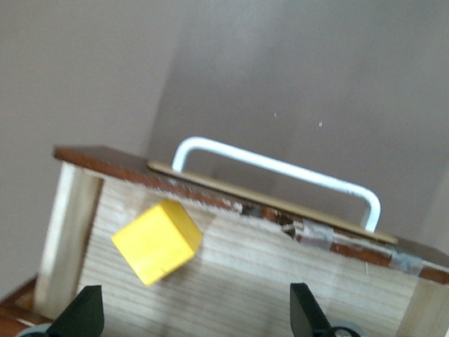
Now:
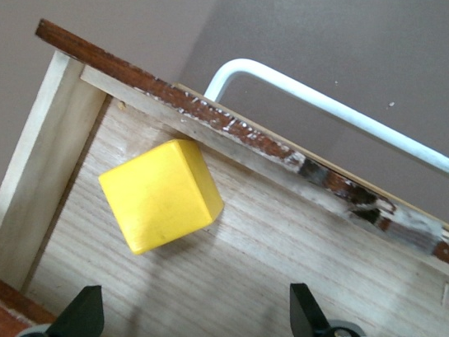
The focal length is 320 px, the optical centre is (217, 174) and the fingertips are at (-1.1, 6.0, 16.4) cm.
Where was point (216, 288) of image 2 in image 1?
[209, 296]
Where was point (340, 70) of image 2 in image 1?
[276, 104]
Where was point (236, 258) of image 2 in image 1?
[219, 271]
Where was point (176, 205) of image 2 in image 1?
[168, 247]
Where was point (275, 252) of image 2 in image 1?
[246, 261]
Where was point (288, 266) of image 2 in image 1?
[257, 269]
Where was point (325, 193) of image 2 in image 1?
[264, 220]
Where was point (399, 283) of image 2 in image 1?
[336, 265]
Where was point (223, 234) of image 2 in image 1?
[206, 255]
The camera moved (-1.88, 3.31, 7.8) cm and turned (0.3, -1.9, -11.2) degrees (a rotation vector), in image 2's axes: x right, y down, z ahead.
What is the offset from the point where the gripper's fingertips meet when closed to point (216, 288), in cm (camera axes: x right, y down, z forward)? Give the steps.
Match in image 1: (209, 296)
Lens distortion: small
Without the rotation = (209, 296) rotated by (-0.3, 1.9, 11.2) degrees = (196, 295)
Shift in x = 196 - 216 = -20 px
Pixels from centre = 196 - 217 = -21 px
Depth = (focal length * move right - pixels from centre * move ahead) / shift = (320 * (-1.88) - (-21) * 7.8) / (-20) = (-601.6 - (-163.8)) / (-20) = -437.8 / (-20) = 21.9 cm
Right of the camera = (x - centre x) * depth / focal length = (216 - 217) * 21.9 / 320 = -0.1 cm
Down from the camera = (y - centre y) * depth / focal length = (288 - 174) * 21.9 / 320 = 7.8 cm
From the fingertips = (right, down, depth) - fingertips = (-0.1, 7.8, 21.9) - (-1.1, 6.0, 16.4) = (1.0, 1.8, 5.5) cm
Would closing now pinch that exact spot? no
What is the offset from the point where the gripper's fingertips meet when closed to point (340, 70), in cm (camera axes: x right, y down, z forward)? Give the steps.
Match in image 1: (276, 104)
Lens distortion: small
Without the rotation = (276, 104) rotated by (-0.3, 1.9, 11.2) degrees = (299, 119)
Shift in y = 119 - 70 = 49 px
Pixels from centre = 119 - 174 = -55 px
Depth = (focal length * move down - pixels from centre * move ahead) / shift = (320 * 3.31 - (-55) * 7.8) / 49 = (1059.2 - (-429)) / 49 = 1488.2 / 49 = 30.4 cm
Right of the camera ≈ 11.8 cm
Down from the camera ≈ -10.0 cm
From the fingertips = (right, down, depth) - fingertips = (11.8, -10.0, 30.4) - (-1.1, 6.0, 16.4) = (12.9, -16.0, 14.0) cm
Would closing now pinch that exact spot? no
